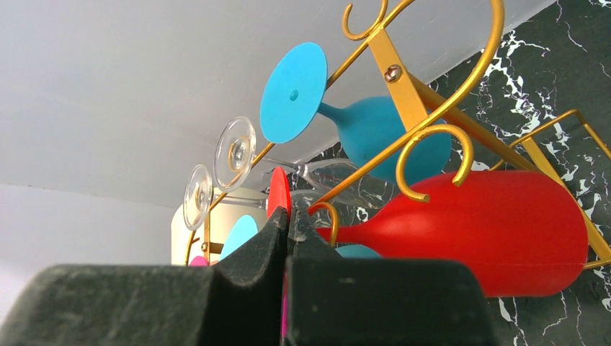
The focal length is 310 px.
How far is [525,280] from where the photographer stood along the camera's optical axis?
16.5cm

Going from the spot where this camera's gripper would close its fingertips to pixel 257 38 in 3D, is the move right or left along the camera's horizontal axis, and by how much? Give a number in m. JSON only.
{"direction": "left", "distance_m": 0.062}

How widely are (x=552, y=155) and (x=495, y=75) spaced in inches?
5.68

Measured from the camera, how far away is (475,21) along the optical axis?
443mm

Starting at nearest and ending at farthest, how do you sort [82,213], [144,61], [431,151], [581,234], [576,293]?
[581,234] < [431,151] < [576,293] < [144,61] < [82,213]

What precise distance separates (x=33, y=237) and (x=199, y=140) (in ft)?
1.555

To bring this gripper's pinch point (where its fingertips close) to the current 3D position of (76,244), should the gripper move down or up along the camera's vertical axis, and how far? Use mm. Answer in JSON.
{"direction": "down", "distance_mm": 154}

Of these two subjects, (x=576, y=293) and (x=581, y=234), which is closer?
(x=581, y=234)

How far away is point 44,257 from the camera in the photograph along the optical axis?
2.385 ft

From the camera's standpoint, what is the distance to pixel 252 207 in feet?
1.157

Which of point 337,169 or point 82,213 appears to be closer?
point 337,169

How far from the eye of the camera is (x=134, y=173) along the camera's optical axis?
77.3 cm

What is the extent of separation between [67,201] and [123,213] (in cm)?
13.4

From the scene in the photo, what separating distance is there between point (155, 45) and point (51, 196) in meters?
0.592

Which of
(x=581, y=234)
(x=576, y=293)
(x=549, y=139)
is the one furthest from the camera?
(x=549, y=139)

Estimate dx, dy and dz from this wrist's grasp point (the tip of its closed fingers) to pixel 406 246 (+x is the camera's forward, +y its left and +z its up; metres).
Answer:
(0.014, -0.061, -0.019)

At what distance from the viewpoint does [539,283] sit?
16.7cm

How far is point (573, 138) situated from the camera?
0.365m

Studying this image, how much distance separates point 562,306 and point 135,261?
906mm

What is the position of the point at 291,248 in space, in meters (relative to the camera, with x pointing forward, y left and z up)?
(0.094, 0.004, -0.022)

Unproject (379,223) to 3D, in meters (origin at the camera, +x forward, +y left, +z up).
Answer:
(0.175, -0.041, -0.026)

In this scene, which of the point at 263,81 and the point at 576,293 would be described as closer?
the point at 576,293

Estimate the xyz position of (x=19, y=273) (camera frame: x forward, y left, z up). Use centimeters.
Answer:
(69.0, 64.0, -21.7)

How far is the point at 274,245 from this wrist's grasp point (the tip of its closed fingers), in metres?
0.056

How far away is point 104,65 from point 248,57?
22.4 centimetres

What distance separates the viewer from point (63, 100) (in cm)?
53.6

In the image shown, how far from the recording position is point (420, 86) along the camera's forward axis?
0.161 metres
